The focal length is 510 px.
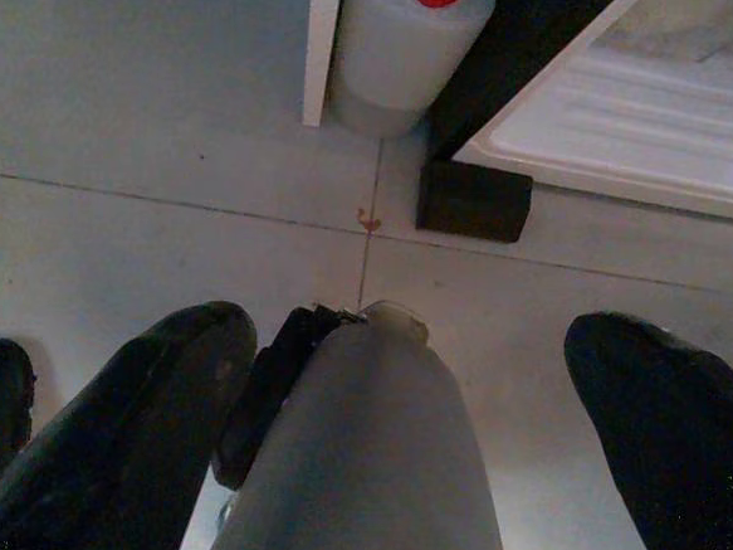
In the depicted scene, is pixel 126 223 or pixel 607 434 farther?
pixel 126 223

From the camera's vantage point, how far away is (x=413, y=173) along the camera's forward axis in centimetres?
52.4

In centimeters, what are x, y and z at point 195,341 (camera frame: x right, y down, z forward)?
(-2.6, 1.0, 7.7)

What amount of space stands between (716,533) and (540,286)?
50.2 centimetres

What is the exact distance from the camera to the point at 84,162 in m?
0.494

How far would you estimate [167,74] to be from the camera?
504 millimetres

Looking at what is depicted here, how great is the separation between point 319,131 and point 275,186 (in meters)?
0.072

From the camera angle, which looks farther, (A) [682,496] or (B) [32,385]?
(B) [32,385]

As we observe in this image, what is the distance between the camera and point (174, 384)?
0.070 metres

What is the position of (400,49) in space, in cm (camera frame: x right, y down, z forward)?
(2.6, -17.1, 38.6)

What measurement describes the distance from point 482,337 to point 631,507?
46.7cm

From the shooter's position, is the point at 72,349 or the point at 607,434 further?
the point at 72,349

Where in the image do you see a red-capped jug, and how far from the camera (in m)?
(402,42), 0.374 m

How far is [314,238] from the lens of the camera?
0.519 metres

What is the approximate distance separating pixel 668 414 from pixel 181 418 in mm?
69

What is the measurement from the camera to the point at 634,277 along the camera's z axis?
55.4 centimetres

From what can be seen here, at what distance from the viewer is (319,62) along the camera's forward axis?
43.2 centimetres

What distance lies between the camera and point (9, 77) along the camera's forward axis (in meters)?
0.487
